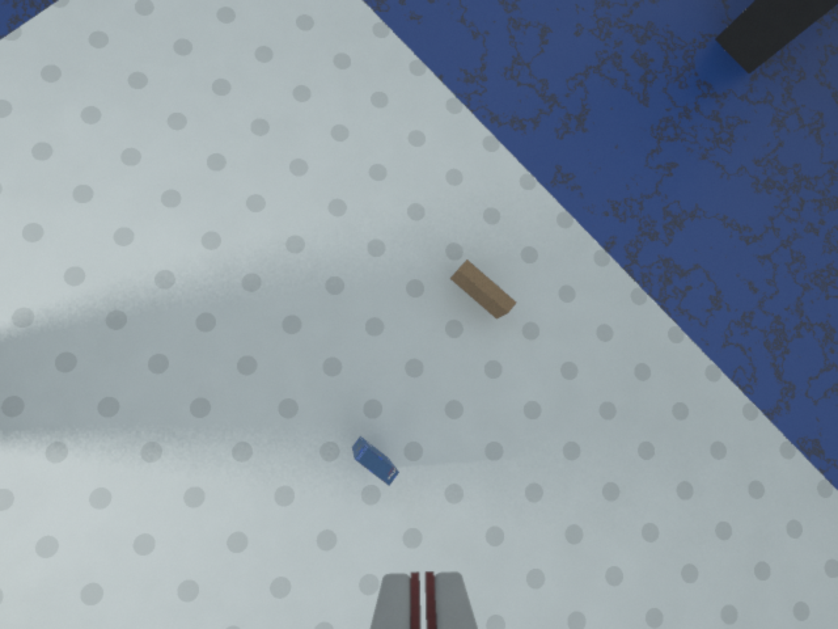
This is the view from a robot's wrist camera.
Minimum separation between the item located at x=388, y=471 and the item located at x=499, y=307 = 0.18 m
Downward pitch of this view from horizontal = 79°
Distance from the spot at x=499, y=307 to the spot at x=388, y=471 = 0.19 m
